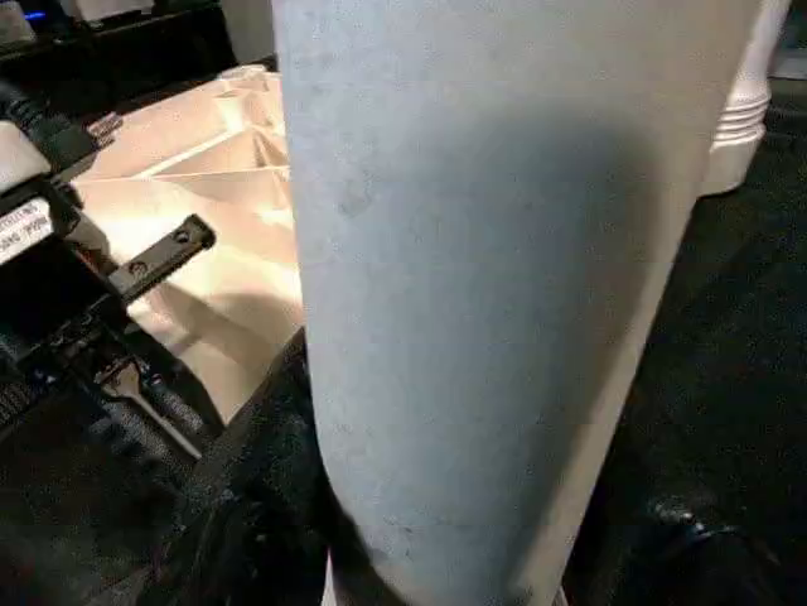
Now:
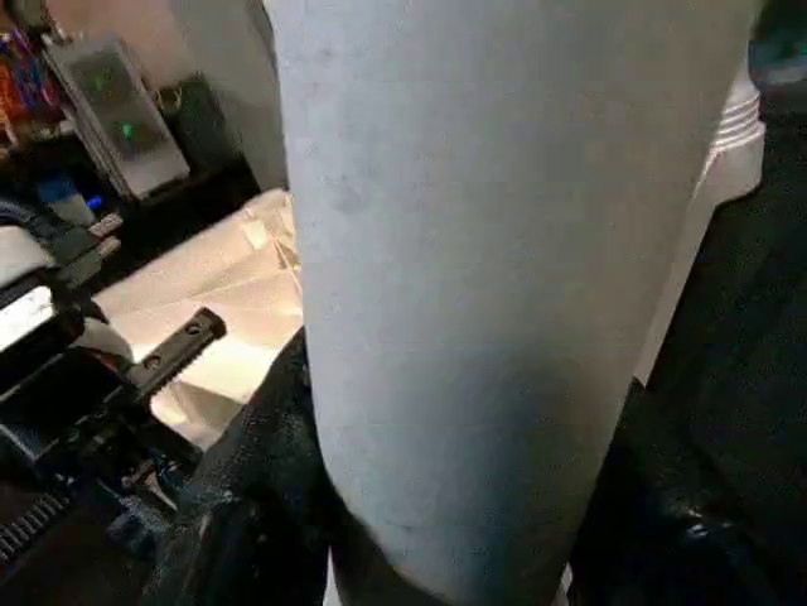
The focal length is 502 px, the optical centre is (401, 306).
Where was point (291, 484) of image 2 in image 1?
on the gripper
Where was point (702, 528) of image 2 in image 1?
on the gripper
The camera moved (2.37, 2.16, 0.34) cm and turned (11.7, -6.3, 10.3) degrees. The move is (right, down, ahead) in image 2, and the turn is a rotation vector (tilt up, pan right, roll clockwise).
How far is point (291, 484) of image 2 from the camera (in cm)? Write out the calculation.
In image 1: it moves with the camera, so can't triangulate
Depth ~ 7.1 cm
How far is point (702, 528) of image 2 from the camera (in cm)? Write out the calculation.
In image 1: it moves with the camera, so can't triangulate
Depth ~ 6.1 cm
